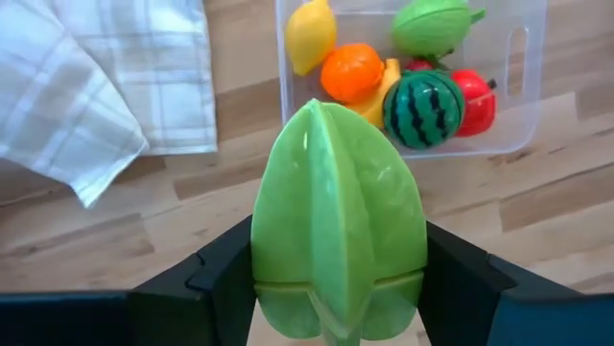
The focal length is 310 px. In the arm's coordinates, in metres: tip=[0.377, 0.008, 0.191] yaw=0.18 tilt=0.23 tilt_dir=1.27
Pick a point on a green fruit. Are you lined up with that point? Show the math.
Green fruit: at (340, 222)
Spot straight below the gripper: (338, 230)
Offset right in the picture ≈ -0.006 m
Offset up in the picture ≈ 0.012 m
Picture right, in the arm's axes = (cos(yaw), sin(yaw)) = (cos(0.18), sin(0.18)) = (0.984, 0.179)
Picture up, in the arm's axes = (-sin(yaw), cos(yaw)) = (-0.179, 0.984)
Move = offset right × picture right + offset up × picture up = -0.006 × (0.984, 0.179) + 0.012 × (-0.179, 0.984) = (-0.008, 0.011) m
New position = tip + move = (0.377, 0.008) + (-0.008, 0.011) = (0.369, 0.019) m
Length of the move = √((-0.008)² + 0.011²) = 0.014 m
Lined up (within 0.02 m)? 0.014 < 0.02, so yes
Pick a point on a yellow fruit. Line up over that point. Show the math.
Yellow fruit: at (312, 23)
Spot straight below the gripper: (338, 230)
Offset right in the picture ≈ 0.010 m (measured parallel to the ground, though from here the point appears left of the landing spot)
Offset up in the picture ≈ 0.120 m
Picture right, in the arm's axes = (cos(yaw), sin(yaw)) = (cos(0.18), sin(0.18)) = (0.984, 0.179)
Picture up, in the arm's axes = (-sin(yaw), cos(yaw)) = (-0.179, 0.984)
Move = offset right × picture right + offset up × picture up = 0.010 × (0.984, 0.179) + 0.120 × (-0.179, 0.984) = (-0.012, 0.120) m
New position = tip + move = (0.377, 0.008) + (-0.012, 0.120) = (0.365, 0.128) m
Length of the move = √((-0.012)² + 0.120²) = 0.121 m
Lined up before moving (within 0.02 m)? 0.121 ≥ 0.02, so no
